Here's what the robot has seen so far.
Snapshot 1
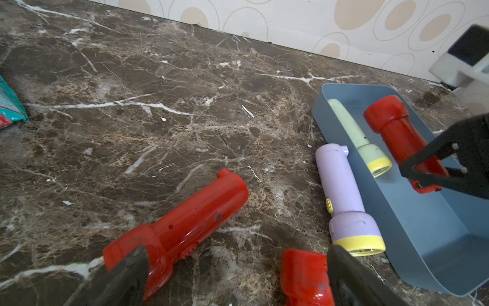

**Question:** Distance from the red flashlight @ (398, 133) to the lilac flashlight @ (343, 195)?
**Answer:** approx 119 mm

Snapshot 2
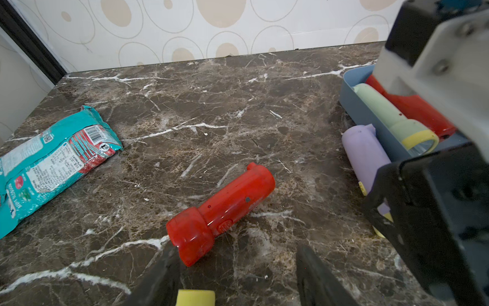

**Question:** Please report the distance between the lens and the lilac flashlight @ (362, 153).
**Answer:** 223 mm or so.

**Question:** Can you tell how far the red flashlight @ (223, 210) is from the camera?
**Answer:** About 189 mm from the camera.

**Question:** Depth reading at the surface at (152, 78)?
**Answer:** It's roughly 398 mm from the lens.

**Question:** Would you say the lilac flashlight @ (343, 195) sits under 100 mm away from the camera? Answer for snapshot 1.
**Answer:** Nope.

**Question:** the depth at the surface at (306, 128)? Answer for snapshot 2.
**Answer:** The camera is 292 mm from the surface at (306, 128).

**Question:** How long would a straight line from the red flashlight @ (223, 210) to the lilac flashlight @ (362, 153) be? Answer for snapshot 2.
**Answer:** 170 mm

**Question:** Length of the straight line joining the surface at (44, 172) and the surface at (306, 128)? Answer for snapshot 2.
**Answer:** 373 mm or so.

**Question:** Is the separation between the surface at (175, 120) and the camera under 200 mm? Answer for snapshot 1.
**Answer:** Nope.

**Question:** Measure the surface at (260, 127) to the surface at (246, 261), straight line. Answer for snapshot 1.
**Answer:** About 160 mm.

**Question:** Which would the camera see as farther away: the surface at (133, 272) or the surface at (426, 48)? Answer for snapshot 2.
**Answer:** I'd go with the surface at (133, 272).

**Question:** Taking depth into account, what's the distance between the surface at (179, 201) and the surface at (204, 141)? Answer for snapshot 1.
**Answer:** My estimate is 77 mm.

